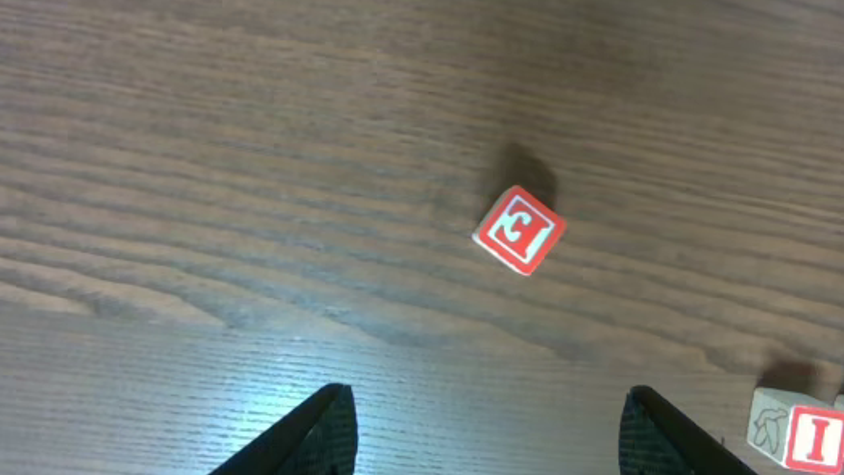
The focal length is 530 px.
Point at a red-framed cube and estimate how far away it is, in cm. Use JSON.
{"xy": [517, 234], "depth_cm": 23.1}
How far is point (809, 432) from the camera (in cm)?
24.2
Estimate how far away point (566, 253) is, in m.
0.264
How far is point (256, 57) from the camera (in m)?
0.250
